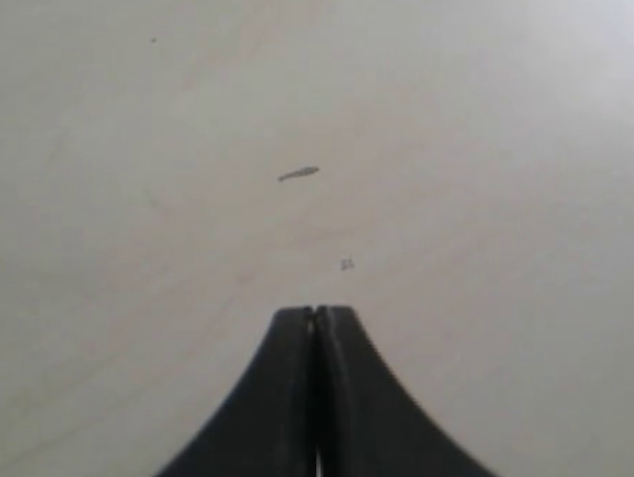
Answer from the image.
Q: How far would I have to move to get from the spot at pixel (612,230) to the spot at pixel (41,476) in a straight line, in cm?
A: 19.3
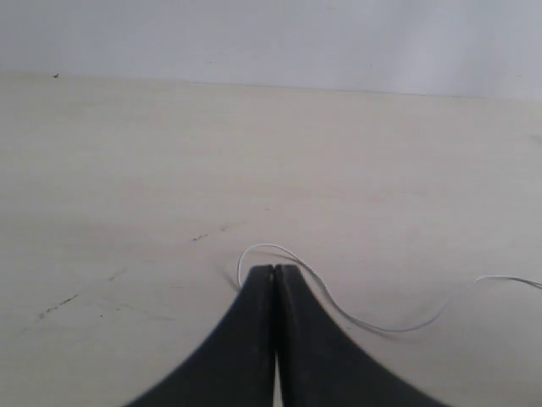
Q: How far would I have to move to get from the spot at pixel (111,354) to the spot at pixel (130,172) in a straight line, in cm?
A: 21.7
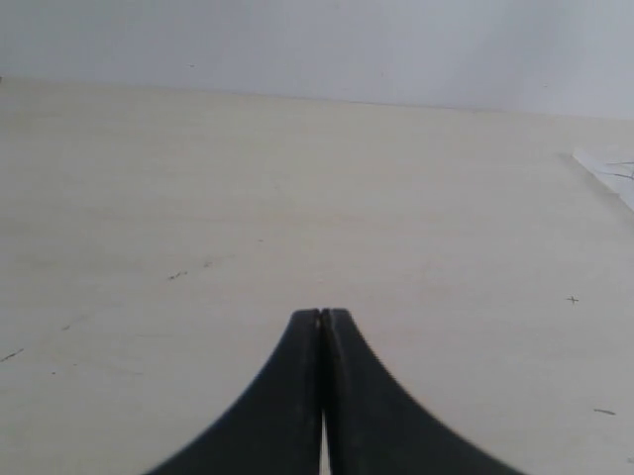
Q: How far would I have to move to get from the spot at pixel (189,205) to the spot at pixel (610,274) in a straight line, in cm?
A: 37.7
